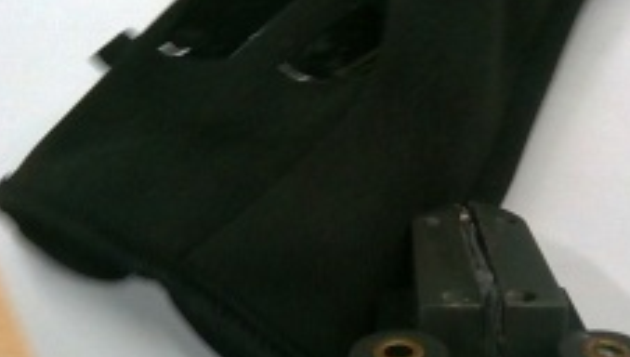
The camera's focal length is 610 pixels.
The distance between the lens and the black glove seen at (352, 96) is 13 centimetres.
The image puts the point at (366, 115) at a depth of 12 centimetres.
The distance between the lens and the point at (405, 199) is 11 centimetres.
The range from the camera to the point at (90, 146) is 14 centimetres.
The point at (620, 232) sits 11 centimetres from the camera.
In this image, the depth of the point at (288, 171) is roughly 12 centimetres.
